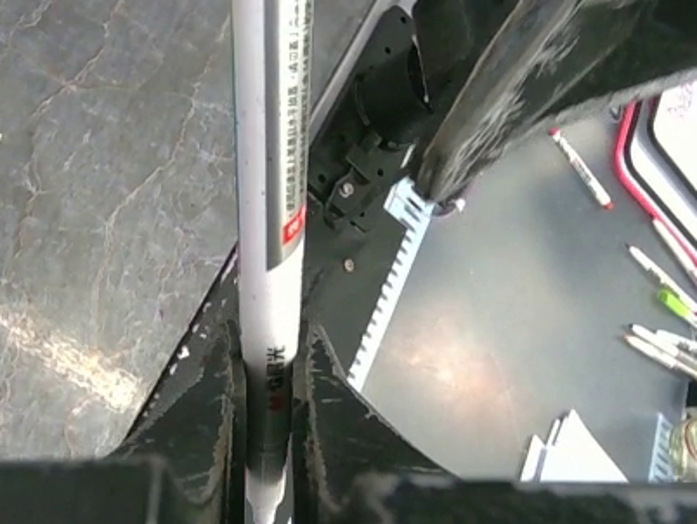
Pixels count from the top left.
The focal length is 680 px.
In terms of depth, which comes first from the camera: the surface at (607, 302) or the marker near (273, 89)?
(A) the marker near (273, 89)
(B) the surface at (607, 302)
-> (A)
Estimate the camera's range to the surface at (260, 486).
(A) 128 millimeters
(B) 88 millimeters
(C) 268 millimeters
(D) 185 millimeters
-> (A)
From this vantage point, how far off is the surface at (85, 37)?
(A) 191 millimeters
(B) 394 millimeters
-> (B)
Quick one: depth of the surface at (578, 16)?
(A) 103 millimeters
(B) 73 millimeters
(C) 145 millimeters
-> (A)
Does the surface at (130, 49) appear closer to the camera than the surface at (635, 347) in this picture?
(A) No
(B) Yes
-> (B)
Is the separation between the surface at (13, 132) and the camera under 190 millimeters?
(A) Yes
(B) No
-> (B)
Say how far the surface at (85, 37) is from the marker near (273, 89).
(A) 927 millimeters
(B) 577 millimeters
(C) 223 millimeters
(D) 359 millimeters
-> (D)
